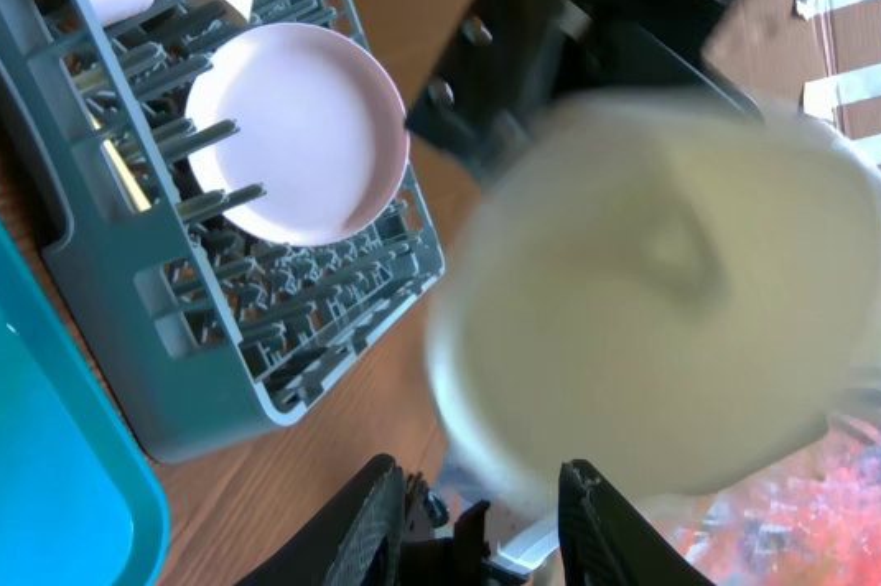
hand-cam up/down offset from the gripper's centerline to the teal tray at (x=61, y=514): down by 0.18 meters
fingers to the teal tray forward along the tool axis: 0.15 meters
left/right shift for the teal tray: left by 0.25 meters
